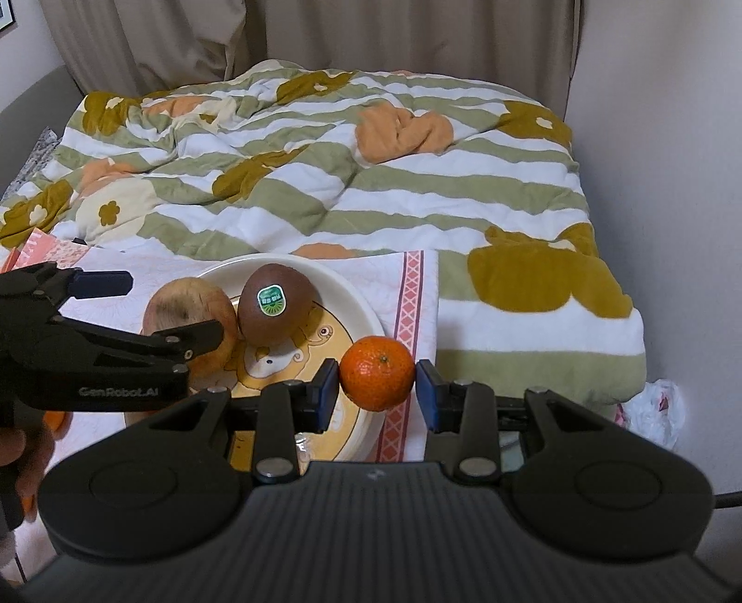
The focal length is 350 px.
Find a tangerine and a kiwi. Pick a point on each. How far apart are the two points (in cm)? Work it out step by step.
Tangerine: at (377, 367), depth ≈ 13.5 cm
Kiwi: at (277, 298), depth ≈ 23.2 cm
Difference in the image plane ≈ 7.2 cm
Depth difference = 23.2 − 13.5 = 9.7 cm
Straight-line distance = √(difference in the image plane² + depth difference²) = √(7.2² + 9.7²) = 12.1 cm
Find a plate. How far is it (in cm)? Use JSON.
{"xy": [341, 317], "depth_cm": 25.5}
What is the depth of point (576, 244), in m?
0.447
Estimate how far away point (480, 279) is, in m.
0.421
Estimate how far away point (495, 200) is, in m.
0.595
